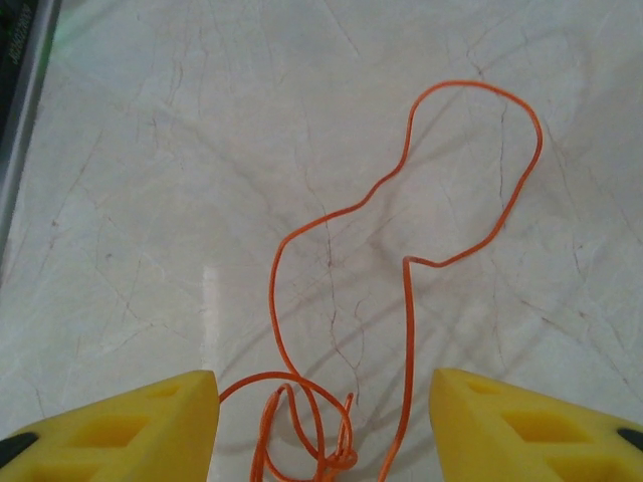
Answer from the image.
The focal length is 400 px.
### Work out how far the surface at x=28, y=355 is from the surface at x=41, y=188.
8.3 centimetres

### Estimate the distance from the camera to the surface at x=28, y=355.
16.0 centimetres

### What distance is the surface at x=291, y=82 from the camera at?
19.3 centimetres

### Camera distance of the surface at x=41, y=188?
19.3 centimetres

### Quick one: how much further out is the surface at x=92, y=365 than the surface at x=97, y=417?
8.3 centimetres

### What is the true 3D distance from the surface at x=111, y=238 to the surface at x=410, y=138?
13.9 centimetres

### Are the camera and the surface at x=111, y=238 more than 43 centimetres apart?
No

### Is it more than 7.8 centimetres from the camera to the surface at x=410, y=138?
Yes

